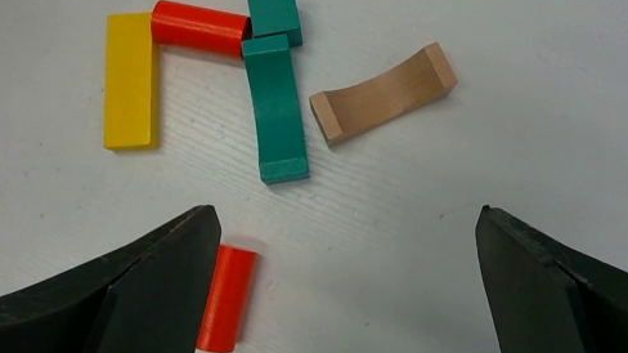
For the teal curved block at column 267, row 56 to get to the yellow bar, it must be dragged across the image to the left.
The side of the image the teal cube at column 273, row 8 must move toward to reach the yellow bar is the left.
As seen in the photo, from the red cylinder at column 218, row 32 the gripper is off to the right.
